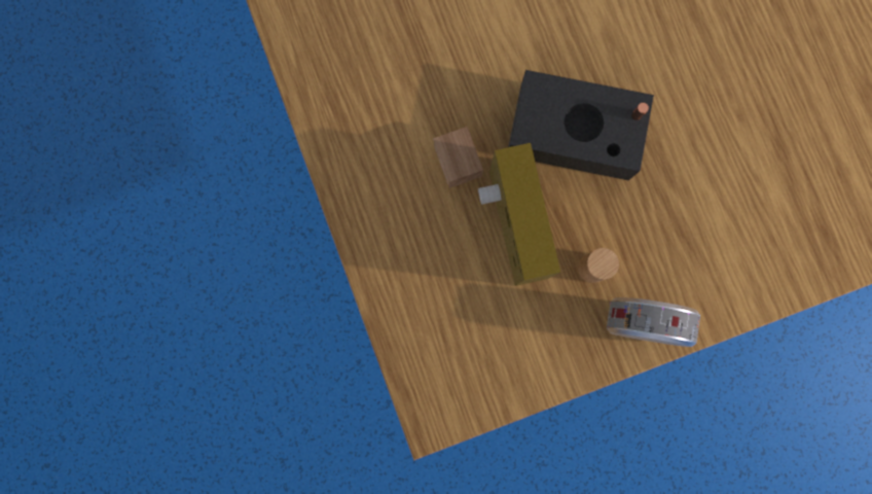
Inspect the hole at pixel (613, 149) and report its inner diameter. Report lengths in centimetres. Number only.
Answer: 1.4
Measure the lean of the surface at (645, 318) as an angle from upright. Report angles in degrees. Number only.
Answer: 66
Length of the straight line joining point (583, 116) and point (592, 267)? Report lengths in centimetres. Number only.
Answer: 16.0
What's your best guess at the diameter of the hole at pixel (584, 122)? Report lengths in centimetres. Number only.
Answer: 4.0
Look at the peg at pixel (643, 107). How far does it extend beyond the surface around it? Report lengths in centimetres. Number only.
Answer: 2.6
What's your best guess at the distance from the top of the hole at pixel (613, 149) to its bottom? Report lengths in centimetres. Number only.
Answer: 2.7
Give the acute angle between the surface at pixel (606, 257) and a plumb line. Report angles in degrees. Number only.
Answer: 90
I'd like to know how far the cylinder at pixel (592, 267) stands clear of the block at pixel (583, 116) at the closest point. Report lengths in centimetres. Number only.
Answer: 8.3
